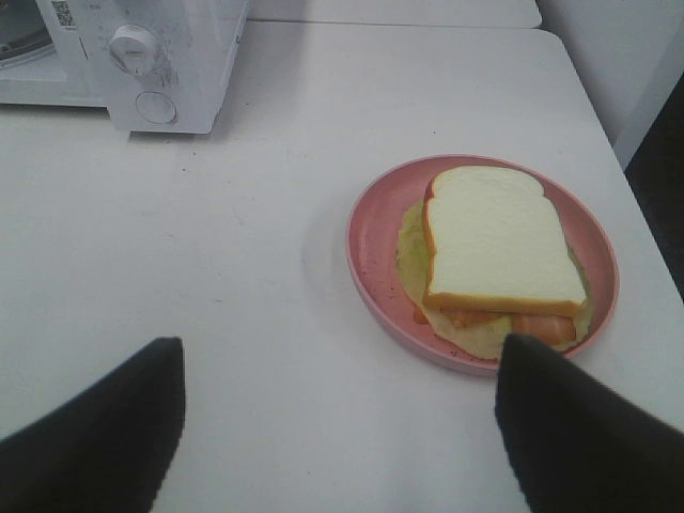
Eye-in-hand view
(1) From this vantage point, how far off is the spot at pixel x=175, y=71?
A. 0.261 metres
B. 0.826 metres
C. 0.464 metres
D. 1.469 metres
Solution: C
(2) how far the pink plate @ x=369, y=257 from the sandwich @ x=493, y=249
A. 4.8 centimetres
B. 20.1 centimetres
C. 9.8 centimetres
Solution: C
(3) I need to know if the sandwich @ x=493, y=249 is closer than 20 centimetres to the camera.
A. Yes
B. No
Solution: B
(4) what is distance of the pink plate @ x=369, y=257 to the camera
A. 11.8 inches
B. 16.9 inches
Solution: B
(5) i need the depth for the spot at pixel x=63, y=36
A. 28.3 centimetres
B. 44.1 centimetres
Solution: B
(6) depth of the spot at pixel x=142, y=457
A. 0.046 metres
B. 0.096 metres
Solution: B
